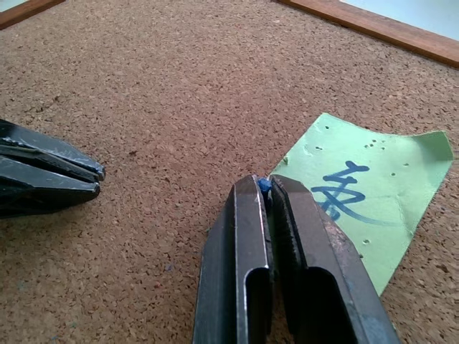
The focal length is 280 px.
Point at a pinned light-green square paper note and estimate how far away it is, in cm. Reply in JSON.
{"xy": [375, 180], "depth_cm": 10.4}
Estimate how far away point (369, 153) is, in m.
0.112
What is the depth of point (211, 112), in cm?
13.2
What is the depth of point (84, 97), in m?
0.145
